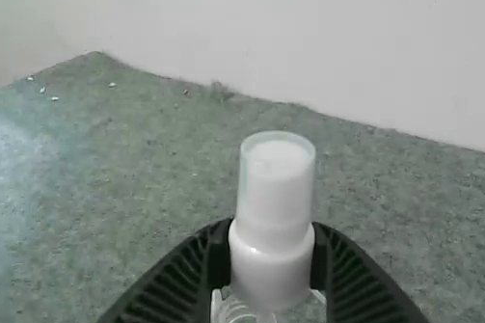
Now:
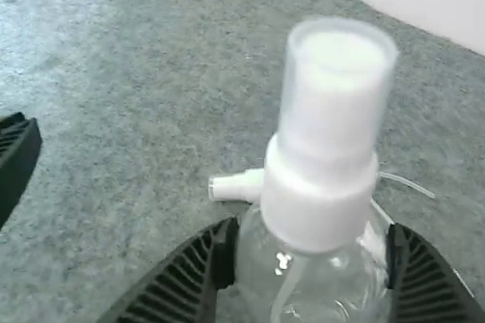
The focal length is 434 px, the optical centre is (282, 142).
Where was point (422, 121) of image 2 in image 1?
[380, 212]
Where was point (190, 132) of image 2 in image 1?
[131, 260]
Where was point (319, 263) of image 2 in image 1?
moved
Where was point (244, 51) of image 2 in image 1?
[190, 169]
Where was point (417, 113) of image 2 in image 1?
[373, 204]
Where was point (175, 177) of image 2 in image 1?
hidden
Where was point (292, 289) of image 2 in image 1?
out of view
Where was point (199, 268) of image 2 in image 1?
on the gripper
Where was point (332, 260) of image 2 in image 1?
moved
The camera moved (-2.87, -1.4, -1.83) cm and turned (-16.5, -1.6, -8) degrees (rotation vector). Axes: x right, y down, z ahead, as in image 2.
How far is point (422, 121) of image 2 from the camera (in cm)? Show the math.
Same point in image 1: (380, 212)
Lens distortion: small
Without the rotation = (380, 212) rotated by (16.5, 1.6, 8) degrees = (390, 100)
Parallax in x = 390 − 422 = -32 px
Pixels from centre = 390 − 282 = 108 px
Depth = (focal length × move right − pixels from centre × move ahead) ÷ parallax = (434 × (-2.87) − 108 × (-1.83)) ÷ (-32) = (-1245.58 − (-197.64)) ÷ (-32) = -1047.94 ÷ (-32) = 32.7 cm
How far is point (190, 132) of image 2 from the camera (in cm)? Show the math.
Same point in image 1: (131, 260)
Lens distortion: small
Without the rotation = (131, 260) rotated by (16.5, 1.6, 8) degrees = (143, 112)
Parallax in x = 143 − 190 = -47 px
Pixels from centre = 143 − 282 = -139 px
Depth = (focal length × move right − pixels from centre × move ahead) ÷ parallax = (434 × (-2.87) − (-139) × (-1.83)) ÷ (-47) = (-1245.58 − 254.37) ÷ (-47) = -1499.95 ÷ (-47) = 31.9 cm
